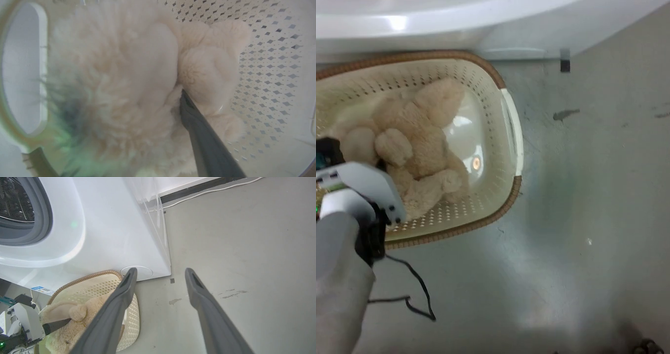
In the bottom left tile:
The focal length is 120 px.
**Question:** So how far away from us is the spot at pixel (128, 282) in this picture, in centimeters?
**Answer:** About 8.9cm.

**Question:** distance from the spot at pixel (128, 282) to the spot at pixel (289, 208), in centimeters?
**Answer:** About 72.8cm.

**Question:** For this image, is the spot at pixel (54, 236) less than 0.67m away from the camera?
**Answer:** Yes.

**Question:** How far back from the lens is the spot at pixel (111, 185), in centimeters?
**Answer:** About 18.7cm.

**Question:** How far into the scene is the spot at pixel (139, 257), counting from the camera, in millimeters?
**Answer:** About 347mm.

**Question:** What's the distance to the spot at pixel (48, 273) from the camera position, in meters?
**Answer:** About 0.398m.

